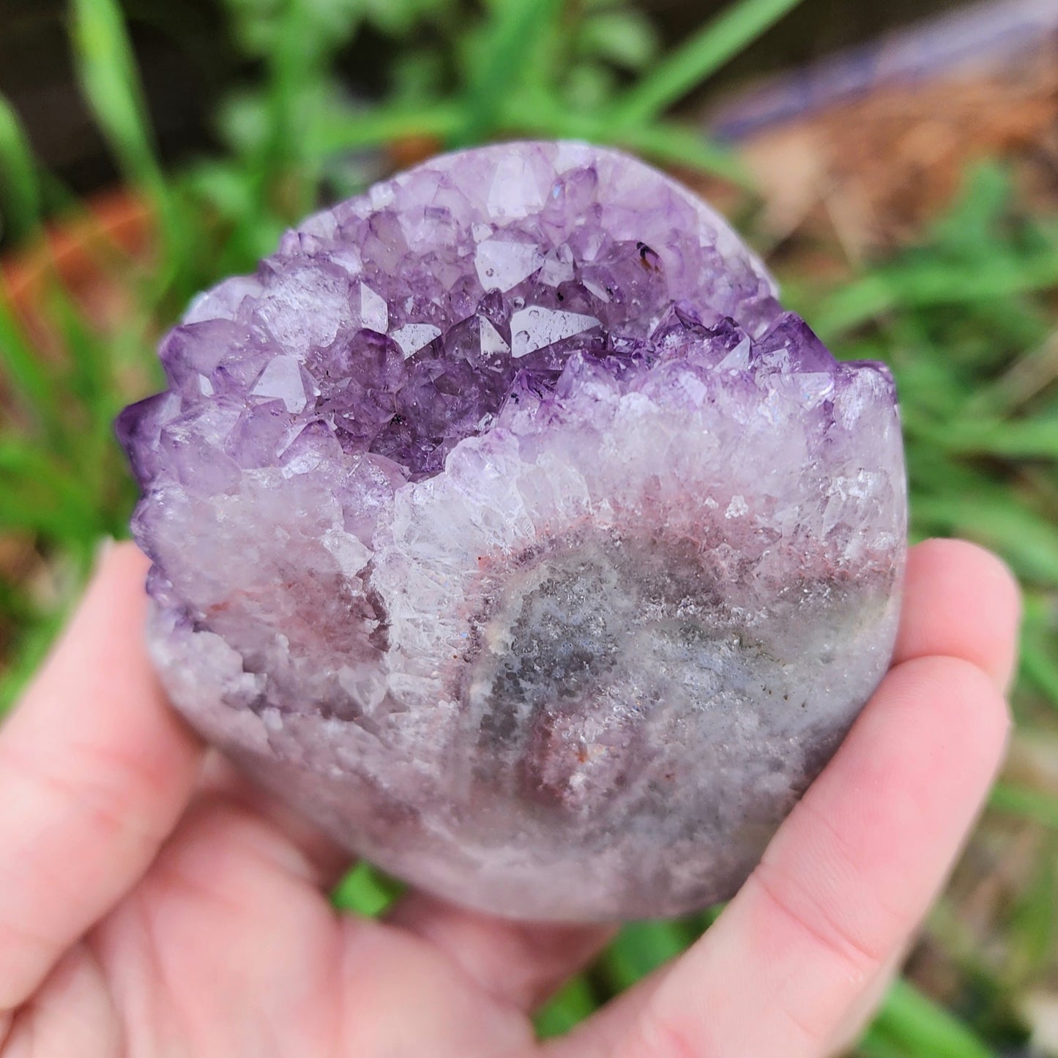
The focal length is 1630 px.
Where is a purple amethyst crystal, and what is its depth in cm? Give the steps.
Position in the image: (520, 534)
Edge pixels: (230, 280), (801, 788)
Size in the image = √((801 - 230)² + (788 - 280)²) = 764 px
Real size ≈ 7.8 cm
Depth = focal length · real size / size in the image = 1630 · 7.8 / 764 = 16.6 cm
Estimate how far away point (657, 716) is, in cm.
16.9
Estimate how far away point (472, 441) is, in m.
0.160
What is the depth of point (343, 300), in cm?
16.7
